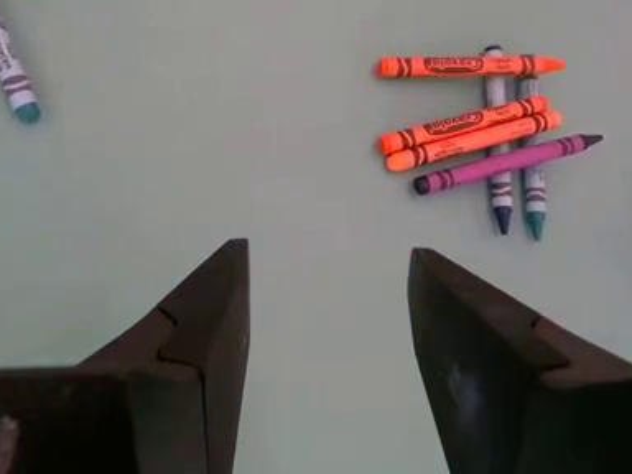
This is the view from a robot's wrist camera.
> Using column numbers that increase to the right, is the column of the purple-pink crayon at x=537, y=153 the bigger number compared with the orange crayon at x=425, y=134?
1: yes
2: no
1: yes
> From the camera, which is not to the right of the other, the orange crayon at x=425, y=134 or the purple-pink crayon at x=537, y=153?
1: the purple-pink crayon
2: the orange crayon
2: the orange crayon
